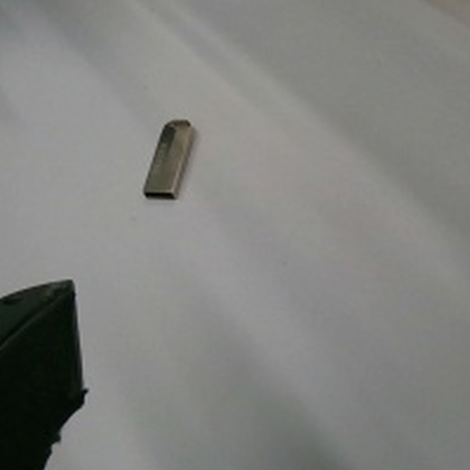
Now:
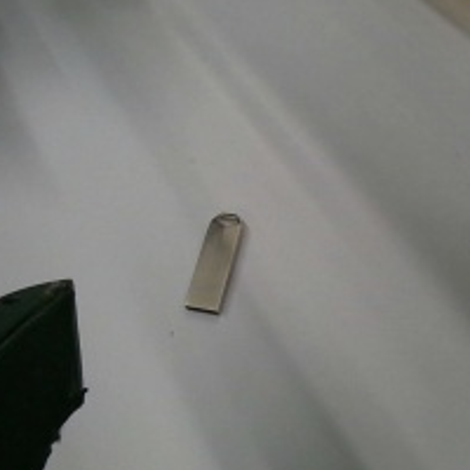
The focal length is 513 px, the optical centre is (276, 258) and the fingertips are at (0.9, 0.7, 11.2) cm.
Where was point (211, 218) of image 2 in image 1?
[164, 124]
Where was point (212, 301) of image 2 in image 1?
[168, 186]
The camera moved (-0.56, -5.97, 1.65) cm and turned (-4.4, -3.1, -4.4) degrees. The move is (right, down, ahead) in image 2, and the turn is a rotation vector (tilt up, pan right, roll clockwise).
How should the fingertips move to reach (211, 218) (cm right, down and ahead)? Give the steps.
Same point in image 1: (164, 124)
Lens distortion: small
With the camera's turn undone = (164, 124) rotated by (4.4, 3.1, 4.4) degrees = (203, 75)
Disparity in y = 75 - 218 = -143 px
Pixels from centre = 75 - 258 = -183 px
Depth = (focal length * move down - pixels from centre * move ahead) / disparity = (513 * (-5.97) - (-183) * 1.65) / (-143) = (-3062.61 - (-301.95)) / (-143) = -2760.66 / (-143) = 19.3 cm
Right of the camera = (x - centre x) * depth / focal length = (211 - 276) * 19.3 / 513 = -2.4 cm
Down from the camera = (y - centre y) * depth / focal length = (218 - 258) * 19.3 / 513 = -1.5 cm
From the fingertips = (right, down, depth) - fingertips = (-2.4, -1.5, 19.3) - (0.9, 0.7, 11.2) = (-3.3, -2.2, 8.1) cm
Is that point where the fingertips would close? no
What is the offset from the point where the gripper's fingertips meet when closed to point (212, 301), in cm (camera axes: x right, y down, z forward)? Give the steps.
Same point in image 1: (168, 186)
Lens distortion: small
With the camera's turn undone = (168, 186) rotated by (4.4, 3.1, 4.4) degrees = (203, 139)
Disparity in y = 139 - 301 = -162 px
Pixels from centre = 139 - 258 = -119 px
Depth = (focal length * move down - pixels from centre * move ahead) / disparity = (513 * (-5.97) - (-119) * 1.65) / (-162) = (-3062.61 - (-196.35)) / (-162) = -2866.26 / (-162) = 17.7 cm
Right of the camera = (x - centre x) * depth / focal length = (212 - 276) * 17.7 / 513 = -2.2 cm
Down from the camera = (y - centre y) * depth / focal length = (301 - 258) * 17.7 / 513 = 1.5 cm
From the fingertips = (right, down, depth) - fingertips = (-2.2, 1.5, 17.7) - (0.9, 0.7, 11.2) = (-3.1, 0.8, 6.5) cm
Is that point where the fingertips would close? no
